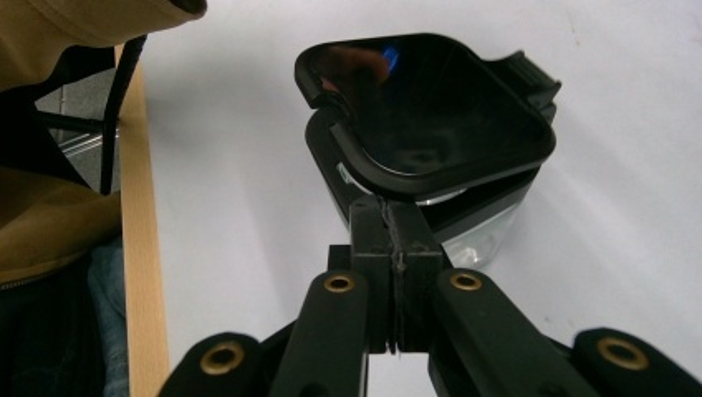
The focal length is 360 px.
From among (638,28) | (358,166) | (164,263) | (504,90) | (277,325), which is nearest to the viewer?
(358,166)

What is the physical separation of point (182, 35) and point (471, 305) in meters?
0.375

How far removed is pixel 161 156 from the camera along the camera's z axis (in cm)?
26.8

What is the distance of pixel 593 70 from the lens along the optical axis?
0.240 meters

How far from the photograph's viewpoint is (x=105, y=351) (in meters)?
0.278

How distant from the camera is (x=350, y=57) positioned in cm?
14.0

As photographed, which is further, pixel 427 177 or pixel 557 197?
pixel 557 197

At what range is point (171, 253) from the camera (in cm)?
22.5

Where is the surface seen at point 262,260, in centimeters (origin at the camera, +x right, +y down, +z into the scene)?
(-5.2, 3.7, 21.3)

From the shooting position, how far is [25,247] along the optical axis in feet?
0.906

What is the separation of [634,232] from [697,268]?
0.028 metres

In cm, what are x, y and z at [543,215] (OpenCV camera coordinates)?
(10.6, 1.0, 19.6)

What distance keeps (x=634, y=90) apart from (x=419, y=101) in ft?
0.605

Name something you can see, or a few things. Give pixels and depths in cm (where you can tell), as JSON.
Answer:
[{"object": "tan sleeve", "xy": [50, 215], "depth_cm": 30.3}, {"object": "clear box", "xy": [484, 235]}, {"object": "lid", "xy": [431, 108], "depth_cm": 13.0}]

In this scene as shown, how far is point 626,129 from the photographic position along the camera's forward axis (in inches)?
8.40

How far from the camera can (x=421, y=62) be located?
141 millimetres

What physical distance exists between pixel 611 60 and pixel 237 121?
266 mm

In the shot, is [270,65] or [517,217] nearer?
[517,217]
